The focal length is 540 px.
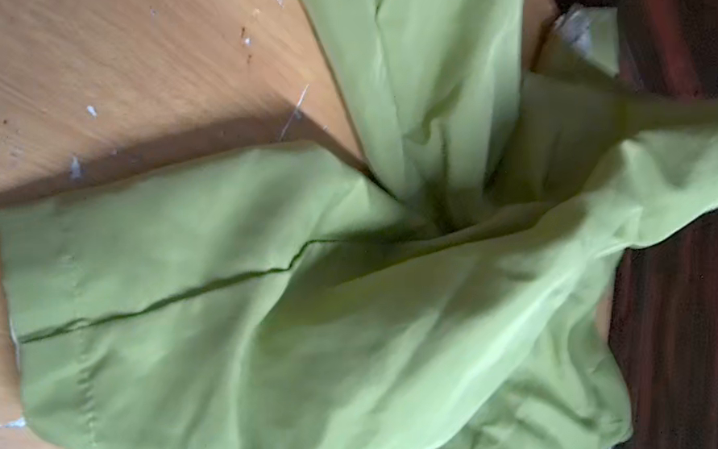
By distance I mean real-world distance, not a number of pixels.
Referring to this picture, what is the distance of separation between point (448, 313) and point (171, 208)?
0.394 ft

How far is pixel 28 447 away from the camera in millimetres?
187

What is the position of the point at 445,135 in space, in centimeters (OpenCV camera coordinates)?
(5.1, -4.9, 31.5)

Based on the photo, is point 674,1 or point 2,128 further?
point 674,1

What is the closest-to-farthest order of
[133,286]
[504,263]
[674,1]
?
1. [133,286]
2. [504,263]
3. [674,1]

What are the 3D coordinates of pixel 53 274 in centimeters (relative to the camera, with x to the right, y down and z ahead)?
(-9.9, 1.5, 17.9)

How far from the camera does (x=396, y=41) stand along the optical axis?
29.3 centimetres

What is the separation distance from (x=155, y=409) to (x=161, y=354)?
1.7 cm

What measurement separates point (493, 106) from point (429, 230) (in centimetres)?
8.5

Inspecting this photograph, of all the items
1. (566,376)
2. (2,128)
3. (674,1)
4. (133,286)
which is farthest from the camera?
(674,1)

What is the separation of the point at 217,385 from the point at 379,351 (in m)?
0.066

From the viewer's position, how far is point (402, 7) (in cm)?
28.7

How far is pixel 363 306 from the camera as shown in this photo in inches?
9.34

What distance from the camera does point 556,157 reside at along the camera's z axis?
0.337 metres

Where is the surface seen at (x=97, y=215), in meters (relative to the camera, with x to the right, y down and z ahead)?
(-0.091, -0.003, 0.191)

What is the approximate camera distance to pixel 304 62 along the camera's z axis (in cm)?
28.1

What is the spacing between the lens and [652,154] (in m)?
0.269

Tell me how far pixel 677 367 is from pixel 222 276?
0.744 metres

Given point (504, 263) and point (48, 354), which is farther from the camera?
point (504, 263)

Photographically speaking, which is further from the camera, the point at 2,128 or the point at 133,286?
the point at 133,286

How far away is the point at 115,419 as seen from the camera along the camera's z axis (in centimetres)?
18.8

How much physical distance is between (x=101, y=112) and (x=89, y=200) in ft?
0.102

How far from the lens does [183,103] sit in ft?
0.737
